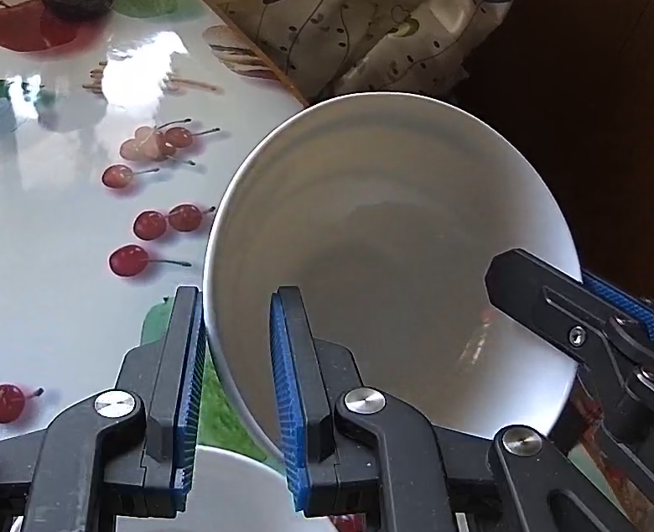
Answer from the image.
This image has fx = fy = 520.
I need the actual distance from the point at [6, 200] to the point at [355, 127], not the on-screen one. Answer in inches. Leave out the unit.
8.1
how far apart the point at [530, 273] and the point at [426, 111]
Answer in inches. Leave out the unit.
2.3
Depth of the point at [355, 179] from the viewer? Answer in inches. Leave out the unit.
6.2
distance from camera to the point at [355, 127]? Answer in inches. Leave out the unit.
5.8
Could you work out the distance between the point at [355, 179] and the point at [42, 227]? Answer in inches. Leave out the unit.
7.1
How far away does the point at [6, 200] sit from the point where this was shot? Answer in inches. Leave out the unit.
9.5
